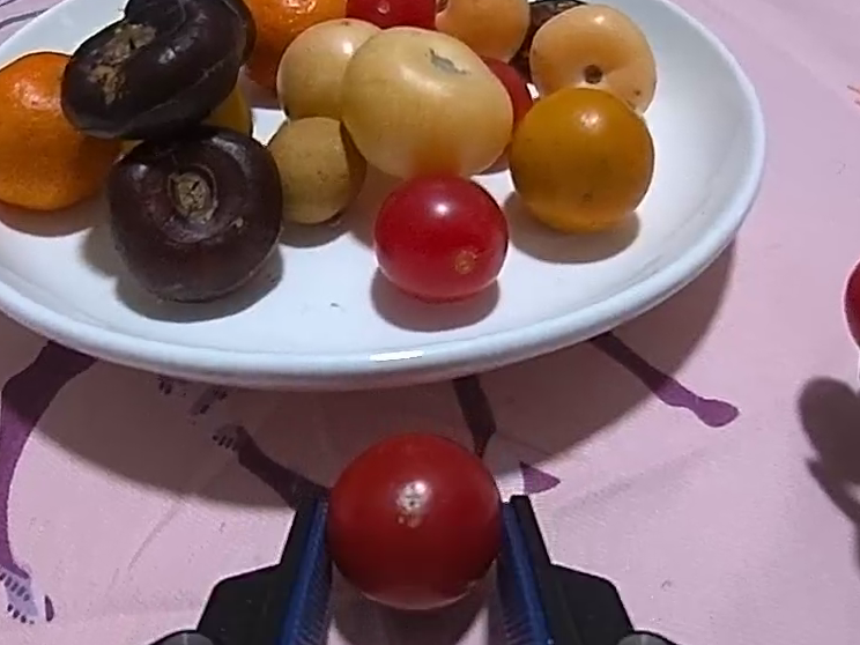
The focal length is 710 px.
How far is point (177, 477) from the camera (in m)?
0.15
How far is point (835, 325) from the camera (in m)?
0.18
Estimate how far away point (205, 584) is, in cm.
13.2
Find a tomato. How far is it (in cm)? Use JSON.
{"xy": [413, 521], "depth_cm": 10.7}
